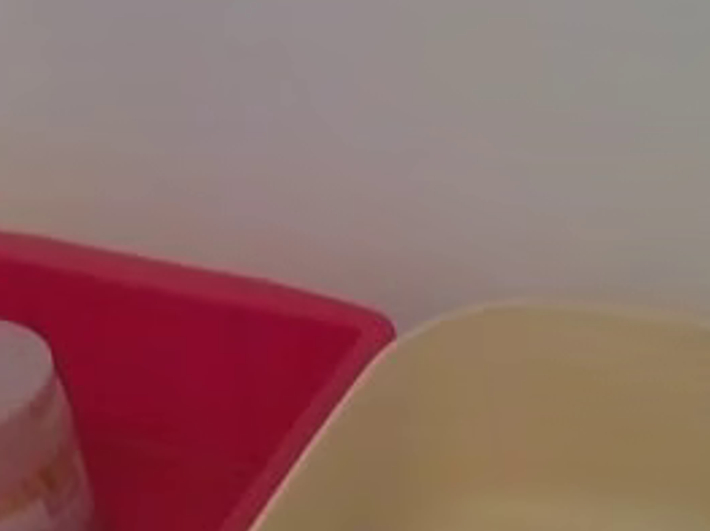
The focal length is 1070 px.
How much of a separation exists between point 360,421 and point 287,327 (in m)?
0.05

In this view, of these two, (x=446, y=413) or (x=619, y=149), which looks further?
(x=619, y=149)

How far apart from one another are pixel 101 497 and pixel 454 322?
0.13m

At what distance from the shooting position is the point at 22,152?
44.0 centimetres

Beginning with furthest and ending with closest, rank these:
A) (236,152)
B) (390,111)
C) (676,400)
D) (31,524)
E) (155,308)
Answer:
(236,152) > (390,111) > (155,308) > (676,400) > (31,524)

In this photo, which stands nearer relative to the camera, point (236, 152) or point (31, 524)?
point (31, 524)

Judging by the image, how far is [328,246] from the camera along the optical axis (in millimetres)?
408

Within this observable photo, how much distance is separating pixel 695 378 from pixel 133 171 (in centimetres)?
22.7

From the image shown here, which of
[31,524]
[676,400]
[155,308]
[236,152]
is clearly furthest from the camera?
[236,152]

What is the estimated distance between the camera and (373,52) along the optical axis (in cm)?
36.2

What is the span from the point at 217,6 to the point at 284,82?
0.03 metres

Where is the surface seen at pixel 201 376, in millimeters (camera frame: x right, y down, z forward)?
(-47, 35, 345)

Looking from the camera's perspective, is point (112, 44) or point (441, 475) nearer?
point (441, 475)

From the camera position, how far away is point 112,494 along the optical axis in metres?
0.35

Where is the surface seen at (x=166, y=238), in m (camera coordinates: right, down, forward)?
(-0.072, -0.009, 0.436)

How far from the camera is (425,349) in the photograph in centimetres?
30.3

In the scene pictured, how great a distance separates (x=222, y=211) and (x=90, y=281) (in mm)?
84

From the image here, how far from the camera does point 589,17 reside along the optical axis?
1.077 feet

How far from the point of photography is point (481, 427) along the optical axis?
1.072 ft

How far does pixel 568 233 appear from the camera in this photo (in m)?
0.37

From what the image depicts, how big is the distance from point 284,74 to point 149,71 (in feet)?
0.17

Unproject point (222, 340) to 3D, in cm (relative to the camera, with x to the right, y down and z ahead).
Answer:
(-3.9, 2.4, 33.4)

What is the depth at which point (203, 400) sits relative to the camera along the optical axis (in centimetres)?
35.0
